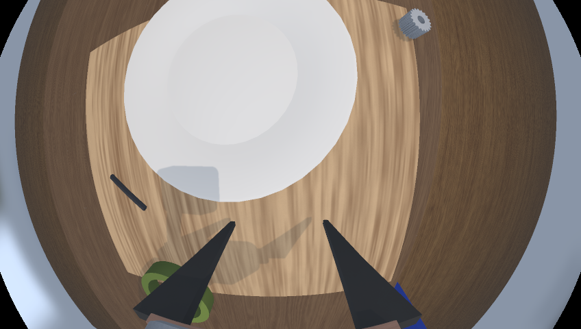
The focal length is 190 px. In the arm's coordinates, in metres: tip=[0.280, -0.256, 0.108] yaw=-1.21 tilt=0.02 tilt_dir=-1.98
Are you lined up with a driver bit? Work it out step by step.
Driver bit: at (128, 192)
Where the gripper would land: (279, 212)
Offset right in the picture ≈ -0.164 m
Offset up in the picture ≈ 0.018 m
Picture right, in the arm's axes = (cos(yaw), sin(yaw)) = (cos(-1.21), sin(-1.21)) = (0.353, -0.936)
Picture up, in the arm's axes = (-sin(yaw), cos(yaw)) = (0.936, 0.353)
Move = offset right × picture right + offset up × picture up = -0.164 × (0.353, -0.936) + 0.018 × (0.936, 0.353) = (-0.041, 0.160) m
New position = tip + move = (0.280, -0.256) + (-0.041, 0.160) = (0.239, -0.096) m
Length of the move = √((-0.041)² + 0.160²) = 0.165 m
Lined up (within 0.02 m)? 0.165 ≥ 0.02, so no
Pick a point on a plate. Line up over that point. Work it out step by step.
Plate: at (239, 93)
Where the gripper would land: (279, 212)
Offset right in the picture ≈ -0.028 m
Offset up in the picture ≈ 0.102 m
Picture right, in the arm's axes = (cos(yaw), sin(yaw)) = (cos(-1.21), sin(-1.21)) = (0.353, -0.936)
Picture up, in the arm's axes = (-sin(yaw), cos(yaw)) = (0.936, 0.353)
Move = offset right × picture right + offset up × picture up = -0.028 × (0.353, -0.936) + 0.102 × (0.936, 0.353) = (0.086, 0.062) m
New position = tip + move = (0.280, -0.256) + (0.086, 0.062) = (0.366, -0.194) m
Length of the move = √(0.086² + 0.062²) = 0.106 m
Lined up before the move (within 0.02 m)? 0.106 ≥ 0.02, so no
